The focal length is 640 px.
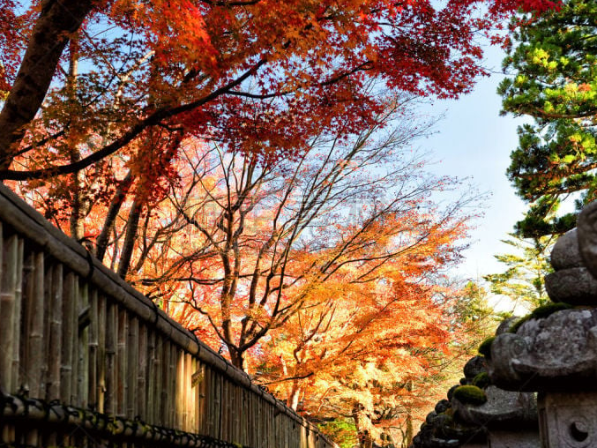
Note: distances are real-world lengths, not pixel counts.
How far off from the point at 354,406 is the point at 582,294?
28201mm

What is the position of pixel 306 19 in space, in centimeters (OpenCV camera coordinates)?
(10, -254, 798)

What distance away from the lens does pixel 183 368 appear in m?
5.96

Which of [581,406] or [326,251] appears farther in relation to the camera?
[326,251]

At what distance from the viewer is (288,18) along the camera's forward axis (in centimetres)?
777

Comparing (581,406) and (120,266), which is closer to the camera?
(581,406)

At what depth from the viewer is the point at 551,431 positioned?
4.80 m

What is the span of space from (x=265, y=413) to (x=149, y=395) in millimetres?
6562

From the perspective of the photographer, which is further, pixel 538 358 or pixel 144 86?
pixel 144 86

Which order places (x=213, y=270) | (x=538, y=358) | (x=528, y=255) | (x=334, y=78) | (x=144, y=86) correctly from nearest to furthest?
(x=538, y=358) < (x=144, y=86) < (x=334, y=78) < (x=213, y=270) < (x=528, y=255)

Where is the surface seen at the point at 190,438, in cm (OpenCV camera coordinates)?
(-98, 194, 576)

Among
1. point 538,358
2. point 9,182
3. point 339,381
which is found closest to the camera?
point 538,358

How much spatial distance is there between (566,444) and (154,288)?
32.8ft

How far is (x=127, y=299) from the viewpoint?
4.48 metres

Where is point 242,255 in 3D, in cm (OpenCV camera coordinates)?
(-135, 75, 1532)

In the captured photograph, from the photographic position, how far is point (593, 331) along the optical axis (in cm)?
437

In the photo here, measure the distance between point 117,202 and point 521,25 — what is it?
48.9 feet

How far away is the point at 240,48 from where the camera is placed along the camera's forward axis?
8164 millimetres

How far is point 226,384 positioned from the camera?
7826 millimetres

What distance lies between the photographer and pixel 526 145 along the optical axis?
18.5 m

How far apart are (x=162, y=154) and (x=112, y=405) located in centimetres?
692

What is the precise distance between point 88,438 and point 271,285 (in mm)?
12731

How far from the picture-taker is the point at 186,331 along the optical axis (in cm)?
607
